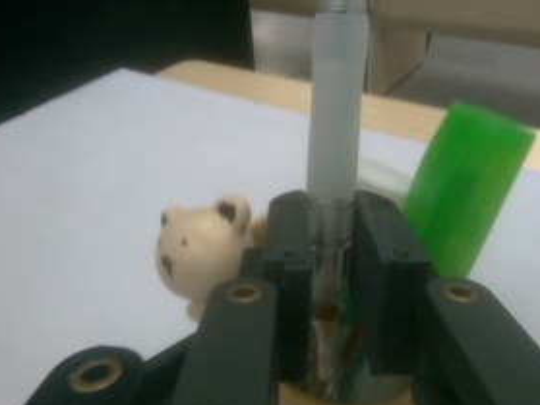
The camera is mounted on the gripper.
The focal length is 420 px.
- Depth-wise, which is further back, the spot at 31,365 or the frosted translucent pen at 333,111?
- Of the spot at 31,365 and the frosted translucent pen at 333,111, the one farther from the camera is the spot at 31,365.
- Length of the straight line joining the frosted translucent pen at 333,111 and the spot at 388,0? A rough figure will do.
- The frosted translucent pen at 333,111 and the spot at 388,0 sit about 152 centimeters from each other.
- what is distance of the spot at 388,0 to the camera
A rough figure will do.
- The depth of the spot at 388,0 is 141 centimeters.
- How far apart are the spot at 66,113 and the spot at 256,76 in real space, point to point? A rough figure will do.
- The vector from the spot at 66,113 to the spot at 256,76 has a length of 20 centimeters.
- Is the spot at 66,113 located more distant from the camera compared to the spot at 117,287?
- Yes
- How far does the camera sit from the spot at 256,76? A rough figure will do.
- The spot at 256,76 has a depth from the camera of 49 centimeters.
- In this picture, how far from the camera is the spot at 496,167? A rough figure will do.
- From the lens, the spot at 496,167 is about 9 centimeters away.
